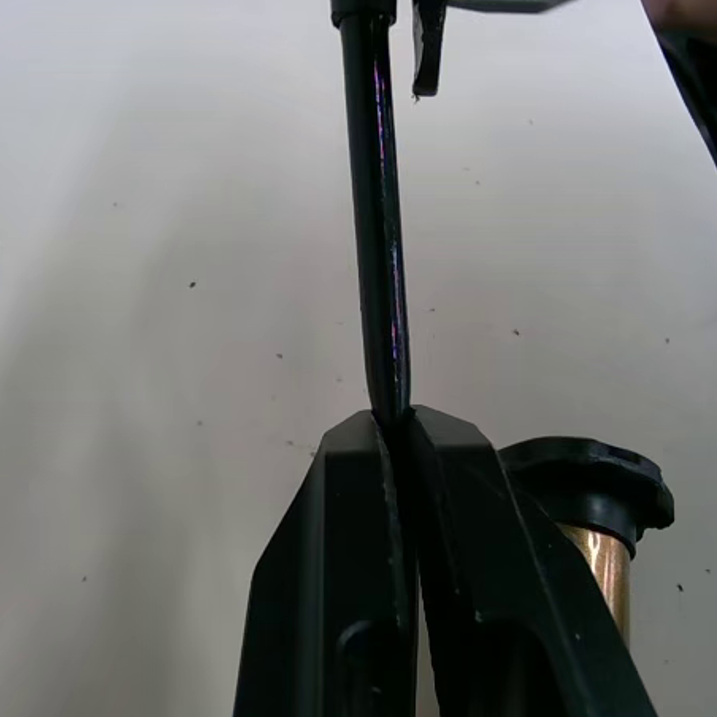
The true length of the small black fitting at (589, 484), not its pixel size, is 4.0 centimetres.
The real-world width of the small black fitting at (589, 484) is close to 1.9 centimetres.
